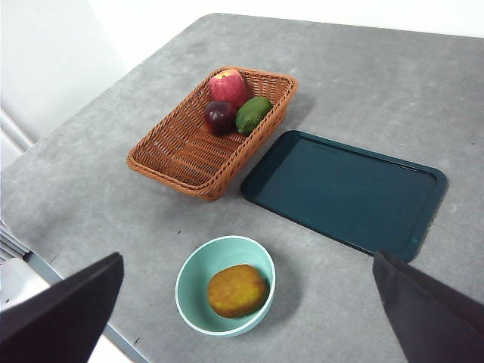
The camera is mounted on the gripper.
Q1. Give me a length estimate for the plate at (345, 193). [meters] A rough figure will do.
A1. 0.27

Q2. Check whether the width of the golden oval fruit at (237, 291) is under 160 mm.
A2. Yes.

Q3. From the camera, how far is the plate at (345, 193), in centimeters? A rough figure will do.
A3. 49

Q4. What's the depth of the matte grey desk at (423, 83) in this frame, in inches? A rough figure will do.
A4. 24

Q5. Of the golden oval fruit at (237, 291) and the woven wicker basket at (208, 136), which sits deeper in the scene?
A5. woven wicker basket

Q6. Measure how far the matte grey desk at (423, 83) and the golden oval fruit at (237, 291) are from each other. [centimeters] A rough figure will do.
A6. 49

